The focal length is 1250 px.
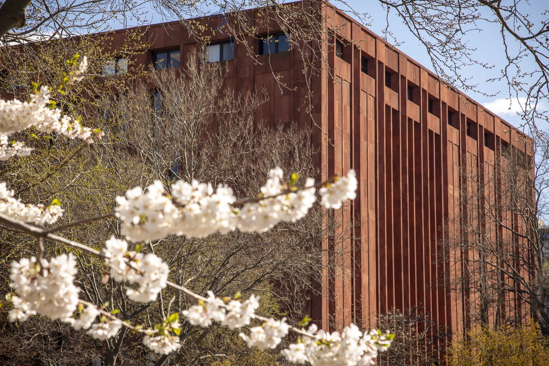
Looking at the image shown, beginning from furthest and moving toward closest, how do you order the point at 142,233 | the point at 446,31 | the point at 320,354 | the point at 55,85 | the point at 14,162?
the point at 14,162
the point at 55,85
the point at 446,31
the point at 320,354
the point at 142,233

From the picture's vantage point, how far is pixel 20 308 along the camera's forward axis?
286 inches

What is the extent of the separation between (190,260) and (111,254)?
33.4m

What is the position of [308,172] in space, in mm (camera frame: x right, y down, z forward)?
(1239, -382, 45624)

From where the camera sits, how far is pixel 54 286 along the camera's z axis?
655 cm

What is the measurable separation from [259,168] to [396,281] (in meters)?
23.5

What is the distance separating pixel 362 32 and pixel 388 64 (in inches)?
167

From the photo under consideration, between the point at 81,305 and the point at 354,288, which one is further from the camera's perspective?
the point at 354,288

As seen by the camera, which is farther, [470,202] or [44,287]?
[470,202]

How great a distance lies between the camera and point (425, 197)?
244ft

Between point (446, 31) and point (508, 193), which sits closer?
point (446, 31)

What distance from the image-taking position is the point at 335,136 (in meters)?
58.4

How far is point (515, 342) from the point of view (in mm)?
43661

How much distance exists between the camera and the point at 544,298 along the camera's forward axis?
53.0 meters

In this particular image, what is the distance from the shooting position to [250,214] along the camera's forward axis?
626 cm

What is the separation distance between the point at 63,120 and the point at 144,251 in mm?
27526

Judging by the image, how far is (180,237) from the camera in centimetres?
3707

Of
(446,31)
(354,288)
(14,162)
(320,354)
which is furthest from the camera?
(354,288)

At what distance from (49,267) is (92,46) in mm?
18661

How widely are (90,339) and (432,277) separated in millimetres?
32611

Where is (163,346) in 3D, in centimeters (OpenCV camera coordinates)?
(-71, 105, 804)

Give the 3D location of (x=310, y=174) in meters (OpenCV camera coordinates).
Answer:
(1.32, -0.33, 46.53)

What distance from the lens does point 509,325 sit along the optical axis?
50.1m
